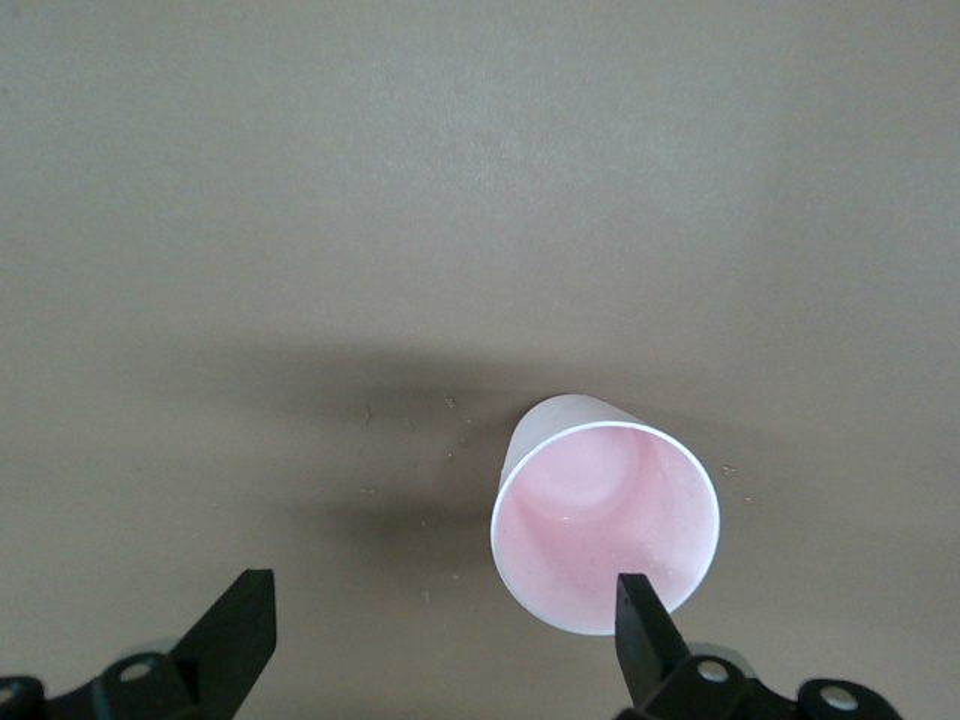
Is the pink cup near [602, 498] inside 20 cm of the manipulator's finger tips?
Yes.

